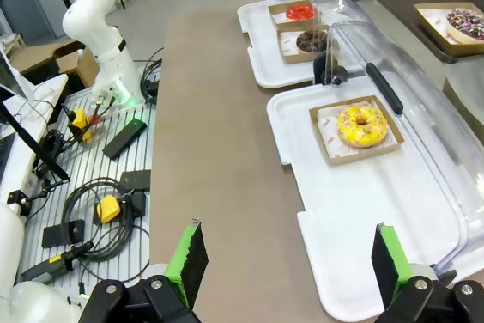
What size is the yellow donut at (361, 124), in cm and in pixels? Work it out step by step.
Physical span ≈ 9.3 cm
Edge pixels: (337, 126), (387, 126)
Span in the image = 387 − 337 = 50 px
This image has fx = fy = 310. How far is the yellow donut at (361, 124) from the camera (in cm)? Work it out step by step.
Depth = focal length × physical span / span in the image = 310 × 9.3 / 50 = 57.7 cm
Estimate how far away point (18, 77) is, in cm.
74.1
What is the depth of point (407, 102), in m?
0.366
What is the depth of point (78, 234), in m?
0.664
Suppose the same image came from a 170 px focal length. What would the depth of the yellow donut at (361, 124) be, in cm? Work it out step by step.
Depth = focal length × physical span / span in the image = 170 × 9.3 / 50 = 31.6 cm
